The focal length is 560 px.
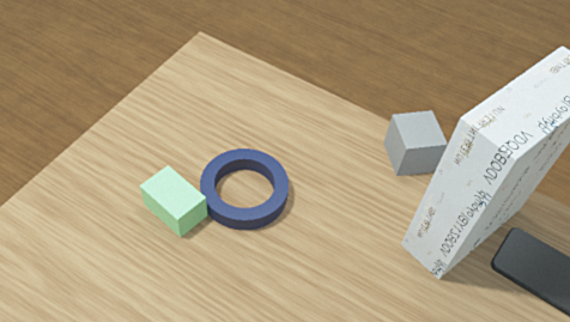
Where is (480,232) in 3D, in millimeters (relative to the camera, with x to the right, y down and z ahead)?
(222, 82, 635)

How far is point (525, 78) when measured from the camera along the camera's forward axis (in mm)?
547

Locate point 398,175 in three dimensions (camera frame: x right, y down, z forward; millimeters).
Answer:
(151, 20, 753)

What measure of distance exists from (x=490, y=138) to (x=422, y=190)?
0.253 metres

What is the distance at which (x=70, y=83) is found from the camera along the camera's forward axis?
5.827ft

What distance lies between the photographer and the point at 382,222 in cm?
70.6

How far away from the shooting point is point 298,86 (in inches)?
33.34

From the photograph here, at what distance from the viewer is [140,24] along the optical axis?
6.475 feet

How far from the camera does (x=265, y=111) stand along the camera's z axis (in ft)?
2.659

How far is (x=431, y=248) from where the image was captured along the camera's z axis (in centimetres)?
64.0

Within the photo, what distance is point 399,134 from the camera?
0.728m
